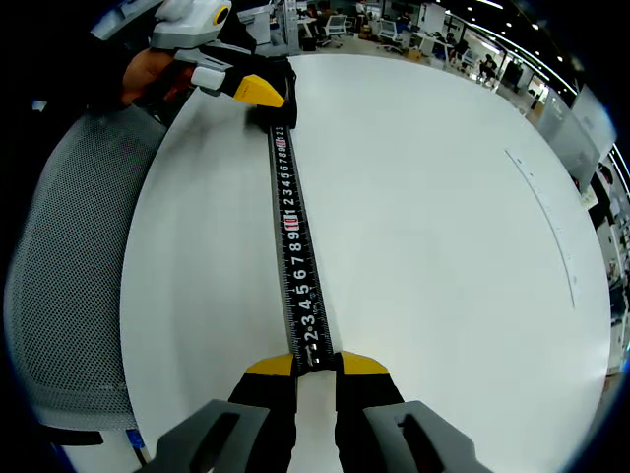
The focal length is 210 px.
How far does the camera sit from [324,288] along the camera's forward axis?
146mm

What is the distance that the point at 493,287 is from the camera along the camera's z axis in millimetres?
143

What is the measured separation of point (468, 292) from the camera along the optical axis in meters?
0.142

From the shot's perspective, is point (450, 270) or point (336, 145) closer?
point (450, 270)

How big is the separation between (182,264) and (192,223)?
0.040 metres

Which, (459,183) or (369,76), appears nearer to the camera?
(459,183)

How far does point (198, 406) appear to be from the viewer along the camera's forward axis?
0.363ft

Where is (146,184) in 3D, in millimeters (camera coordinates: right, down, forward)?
(-220, -85, 192)

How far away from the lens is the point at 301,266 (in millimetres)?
128

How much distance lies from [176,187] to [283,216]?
146 millimetres

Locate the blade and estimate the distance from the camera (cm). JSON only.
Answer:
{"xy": [296, 247], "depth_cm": 13.3}

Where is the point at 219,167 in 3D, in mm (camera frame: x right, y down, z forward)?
(-104, -89, 192)

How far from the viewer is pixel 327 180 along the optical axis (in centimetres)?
18.1

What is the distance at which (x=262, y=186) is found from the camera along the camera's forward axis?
180 mm

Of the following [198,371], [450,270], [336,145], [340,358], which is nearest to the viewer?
[340,358]

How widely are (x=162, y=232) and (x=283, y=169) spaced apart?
13.5 centimetres

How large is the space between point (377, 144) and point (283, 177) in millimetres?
118

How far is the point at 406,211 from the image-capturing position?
16.9 centimetres
